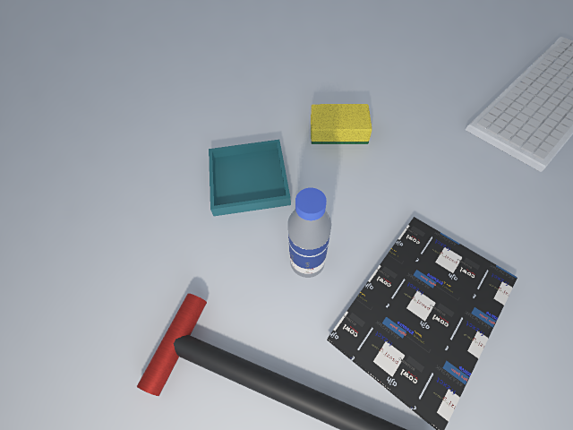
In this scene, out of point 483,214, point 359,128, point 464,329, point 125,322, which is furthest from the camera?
point 359,128

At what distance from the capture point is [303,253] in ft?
1.170

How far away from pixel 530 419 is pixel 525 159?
0.365 meters

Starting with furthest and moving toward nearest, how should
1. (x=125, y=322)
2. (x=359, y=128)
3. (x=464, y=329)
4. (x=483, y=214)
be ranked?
1. (x=359, y=128)
2. (x=483, y=214)
3. (x=125, y=322)
4. (x=464, y=329)

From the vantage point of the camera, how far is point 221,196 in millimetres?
490

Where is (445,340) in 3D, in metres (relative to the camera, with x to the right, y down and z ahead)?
(0.183, 0.145, 0.365)

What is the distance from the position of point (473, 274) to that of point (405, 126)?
27.8 centimetres

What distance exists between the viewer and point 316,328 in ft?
1.274

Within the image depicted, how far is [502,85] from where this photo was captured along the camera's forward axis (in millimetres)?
602

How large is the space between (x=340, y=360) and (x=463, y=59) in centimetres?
63.4

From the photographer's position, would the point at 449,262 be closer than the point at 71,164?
Yes

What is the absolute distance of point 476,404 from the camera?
34.2 cm

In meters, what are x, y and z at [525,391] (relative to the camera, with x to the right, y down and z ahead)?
(0.261, 0.193, 0.347)

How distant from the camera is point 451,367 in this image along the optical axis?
1.151ft

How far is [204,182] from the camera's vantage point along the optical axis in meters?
0.509

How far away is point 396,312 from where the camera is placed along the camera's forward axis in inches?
15.10

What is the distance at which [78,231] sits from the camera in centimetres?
47.1

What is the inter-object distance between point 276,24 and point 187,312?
670 millimetres

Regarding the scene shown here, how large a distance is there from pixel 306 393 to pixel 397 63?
62.4 cm

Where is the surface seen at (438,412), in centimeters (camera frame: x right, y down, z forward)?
(15.8, 20.6, 33.0)

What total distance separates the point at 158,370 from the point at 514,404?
1.268 ft

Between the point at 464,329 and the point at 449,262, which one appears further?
the point at 449,262

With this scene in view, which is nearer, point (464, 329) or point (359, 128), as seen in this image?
point (464, 329)
